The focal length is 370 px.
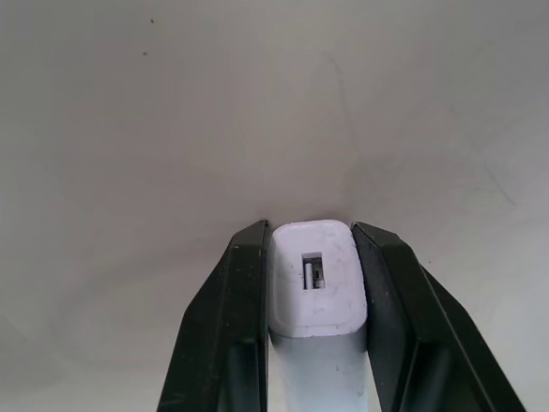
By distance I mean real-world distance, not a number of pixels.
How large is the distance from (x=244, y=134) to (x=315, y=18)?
2.9 cm

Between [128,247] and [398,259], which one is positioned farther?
[128,247]

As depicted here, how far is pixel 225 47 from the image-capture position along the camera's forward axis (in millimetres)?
77

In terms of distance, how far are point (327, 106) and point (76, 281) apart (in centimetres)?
8.6

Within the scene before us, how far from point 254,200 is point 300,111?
25mm

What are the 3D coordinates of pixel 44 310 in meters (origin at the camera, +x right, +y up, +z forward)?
(-0.071, -0.032, 0.114)

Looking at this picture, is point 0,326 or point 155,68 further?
point 0,326

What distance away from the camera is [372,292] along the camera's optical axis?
3.23 inches

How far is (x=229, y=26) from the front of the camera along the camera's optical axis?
75 millimetres

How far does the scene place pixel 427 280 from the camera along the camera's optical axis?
7.3cm

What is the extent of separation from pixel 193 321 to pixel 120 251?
1.78 inches

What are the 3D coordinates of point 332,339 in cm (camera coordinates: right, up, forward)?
(1.2, -2.8, 7.9)

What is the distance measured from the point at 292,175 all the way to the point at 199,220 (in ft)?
0.09

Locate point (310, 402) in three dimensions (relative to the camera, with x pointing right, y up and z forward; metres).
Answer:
(0.009, -0.050, 0.094)

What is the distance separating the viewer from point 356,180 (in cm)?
9.6

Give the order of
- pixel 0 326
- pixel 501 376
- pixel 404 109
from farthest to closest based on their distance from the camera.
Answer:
pixel 0 326, pixel 404 109, pixel 501 376

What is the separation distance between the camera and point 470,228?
11.1cm

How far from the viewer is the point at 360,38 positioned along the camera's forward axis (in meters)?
0.08

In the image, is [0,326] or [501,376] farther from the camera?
[0,326]

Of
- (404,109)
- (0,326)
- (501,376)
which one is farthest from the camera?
(0,326)

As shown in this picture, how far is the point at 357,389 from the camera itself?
0.09 metres

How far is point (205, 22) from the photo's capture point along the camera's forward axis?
0.243 ft
